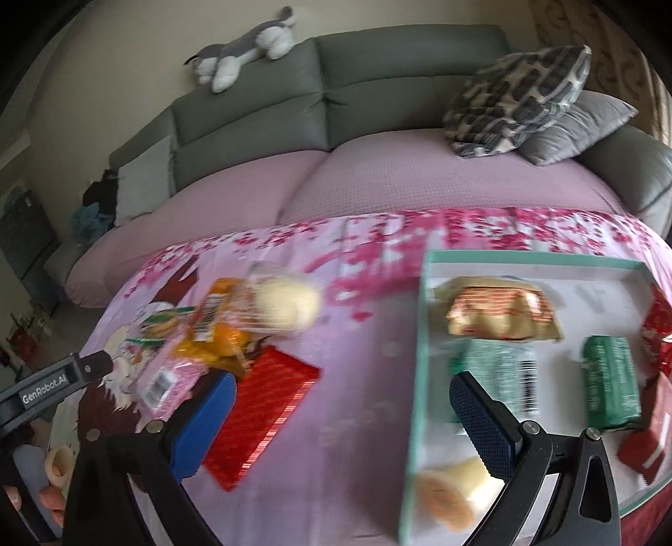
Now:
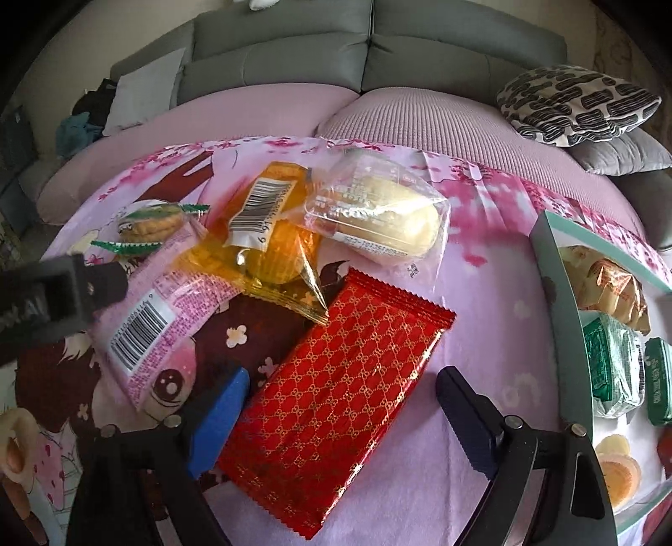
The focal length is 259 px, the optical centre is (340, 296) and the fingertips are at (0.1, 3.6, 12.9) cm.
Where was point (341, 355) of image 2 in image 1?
[249, 395]
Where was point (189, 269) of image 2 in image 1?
[181, 353]
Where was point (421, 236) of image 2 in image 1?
[295, 317]
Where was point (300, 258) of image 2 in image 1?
[230, 343]
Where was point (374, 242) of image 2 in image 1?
[265, 328]
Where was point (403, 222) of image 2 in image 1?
[277, 313]
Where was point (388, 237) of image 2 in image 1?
[271, 324]
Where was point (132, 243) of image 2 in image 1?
[150, 339]
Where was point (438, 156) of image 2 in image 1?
[364, 219]
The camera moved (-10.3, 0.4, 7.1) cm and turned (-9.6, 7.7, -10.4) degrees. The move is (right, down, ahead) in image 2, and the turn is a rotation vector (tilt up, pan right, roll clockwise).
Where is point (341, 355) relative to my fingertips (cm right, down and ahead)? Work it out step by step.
Match in image 1: (249, 395)
Lens distortion: too large to triangulate
Depth ≈ 10.9 cm
Right of the camera = (x − centre x) × depth / focal length = (341 − 340) × 10.9 / 259 = 0.0 cm
Down from the camera = (y − centre y) × depth / focal length = (355 − 296) × 10.9 / 259 = 2.5 cm
From the fingertips = (right, down, depth) − fingertips = (0.0, 2.5, 10.9) − (0.1, 3.6, 12.9) = (-0.1, -1.1, -2.0) cm
Would the fingertips close on that exact spot? maybe
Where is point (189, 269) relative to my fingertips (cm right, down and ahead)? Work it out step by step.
Match in image 1: (181, 353)
Lens distortion: too large to triangulate
Depth ≈ 11.1 cm
Right of the camera ≈ -7.4 cm
Down from the camera ≈ -1.3 cm
From the fingertips = (right, down, depth) − fingertips = (-7.4, -1.3, 11.1) − (0.1, 3.6, 12.9) = (-7.5, -4.9, -1.8) cm
Would the fingertips close on that exact spot? no
